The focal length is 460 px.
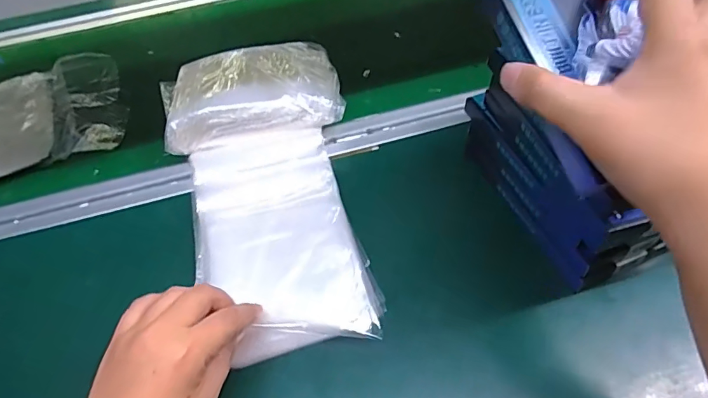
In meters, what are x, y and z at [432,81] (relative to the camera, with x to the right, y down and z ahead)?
(0.087, -0.130, 0.509)

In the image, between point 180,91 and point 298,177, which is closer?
point 298,177

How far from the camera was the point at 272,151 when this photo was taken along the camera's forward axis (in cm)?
44.1

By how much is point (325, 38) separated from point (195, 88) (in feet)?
0.701

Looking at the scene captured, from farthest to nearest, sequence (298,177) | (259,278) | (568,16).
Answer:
(298,177) → (259,278) → (568,16)

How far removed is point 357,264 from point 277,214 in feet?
0.279

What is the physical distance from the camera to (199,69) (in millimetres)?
493

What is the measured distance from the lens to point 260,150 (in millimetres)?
443

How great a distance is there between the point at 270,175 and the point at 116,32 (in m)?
0.374

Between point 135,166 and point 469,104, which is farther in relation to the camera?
point 135,166

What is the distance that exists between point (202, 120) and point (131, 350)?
9.30 inches

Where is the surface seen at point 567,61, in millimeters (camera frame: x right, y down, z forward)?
(114, -73, 246)

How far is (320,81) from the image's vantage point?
47.0 centimetres

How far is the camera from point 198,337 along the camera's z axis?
0.270m

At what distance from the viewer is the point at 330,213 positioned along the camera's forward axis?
1.302 ft

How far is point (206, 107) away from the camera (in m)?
0.441

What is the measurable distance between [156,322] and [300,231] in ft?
0.469

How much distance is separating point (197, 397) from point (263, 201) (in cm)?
17.8

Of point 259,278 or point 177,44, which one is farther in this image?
point 177,44

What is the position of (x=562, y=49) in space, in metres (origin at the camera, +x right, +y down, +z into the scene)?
(0.112, -0.080, 0.247)

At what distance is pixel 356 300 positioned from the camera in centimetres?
35.5

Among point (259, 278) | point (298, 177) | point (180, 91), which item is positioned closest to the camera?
point (259, 278)

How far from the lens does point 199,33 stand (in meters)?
0.630
